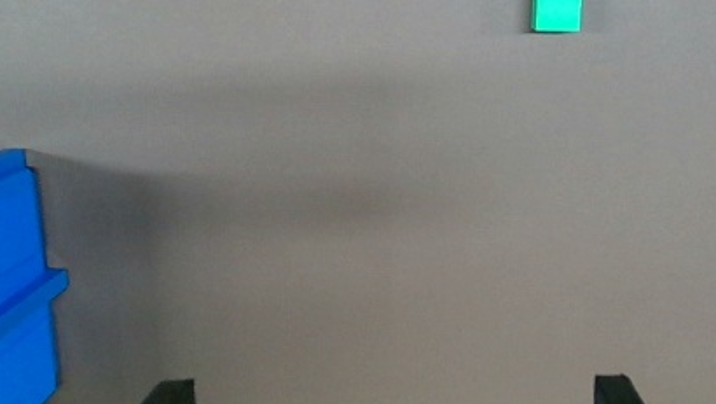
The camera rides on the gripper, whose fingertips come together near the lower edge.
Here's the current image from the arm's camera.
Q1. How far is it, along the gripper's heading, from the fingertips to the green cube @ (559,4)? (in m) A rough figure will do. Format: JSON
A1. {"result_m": 0.40}

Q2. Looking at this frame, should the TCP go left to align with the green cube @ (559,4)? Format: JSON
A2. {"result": false}

